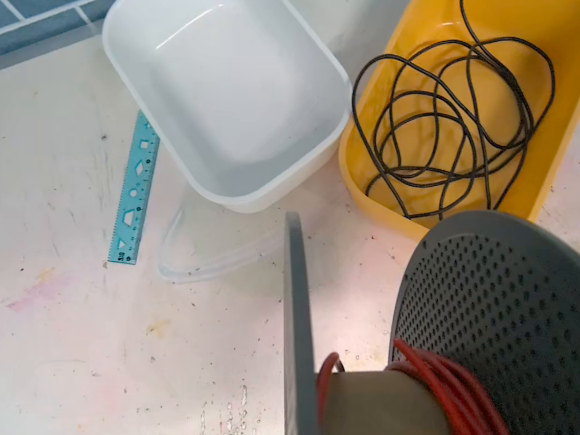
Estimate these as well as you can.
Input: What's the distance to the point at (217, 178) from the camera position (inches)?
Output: I'd say 15.6 inches.
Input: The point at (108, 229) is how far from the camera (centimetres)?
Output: I'd say 40.7 centimetres.
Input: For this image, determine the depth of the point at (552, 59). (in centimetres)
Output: About 38.0 centimetres.
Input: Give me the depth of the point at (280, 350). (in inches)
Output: 13.8 inches.
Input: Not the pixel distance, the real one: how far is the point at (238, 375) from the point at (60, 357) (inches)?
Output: I get 7.1 inches.
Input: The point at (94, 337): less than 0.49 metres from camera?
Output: Yes.
